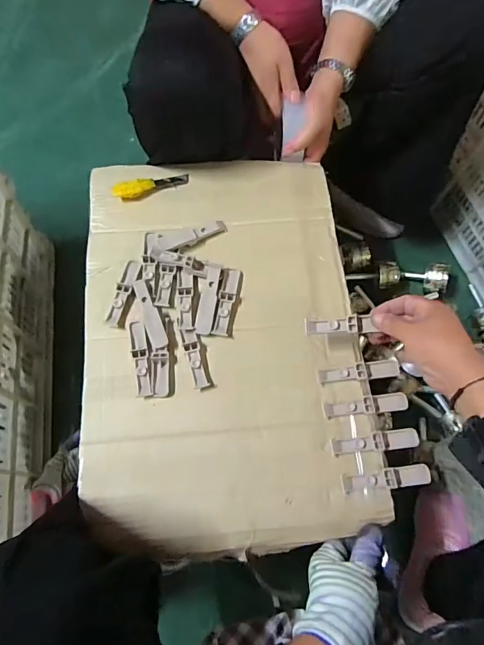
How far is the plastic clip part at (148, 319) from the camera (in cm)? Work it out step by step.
Opposite edges: (138, 279), (162, 349)
Actual span parallel to the image plane ≈ 9.3 cm
Apparent span = √((162 - 138)² + (349 - 279)²) = 74 px
Focal length ≈ 410 px
Depth = focal length × actual span / apparent span = 410 × 9.3 / 74 = 51.5 cm
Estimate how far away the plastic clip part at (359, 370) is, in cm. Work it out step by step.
Opposite edges: (319, 379), (400, 367)
Actual span parallel to the image plane ≈ 9.8 cm
Apparent span = √((400 - 319)² + (379 - 367)²) = 82 px
Depth = focal length × actual span / apparent span = 410 × 9.8 / 82 = 49.0 cm
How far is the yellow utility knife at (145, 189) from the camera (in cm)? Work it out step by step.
Opposite edges: (112, 194), (188, 178)
Actual span parallel to the image plane ≈ 11.2 cm
Apparent span = √((188 - 112)² + (194 - 178)²) = 78 px
Depth = focal length × actual span / apparent span = 410 × 11.2 / 78 = 58.9 cm
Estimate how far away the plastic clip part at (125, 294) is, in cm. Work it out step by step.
Opposite edges: (135, 261), (113, 327)
Actual span parallel to the image plane ≈ 9.0 cm
Apparent span = √((135 - 113)² + (327 - 261)²) = 70 px
Depth = focal length × actual span / apparent span = 410 × 9.0 / 70 = 52.7 cm
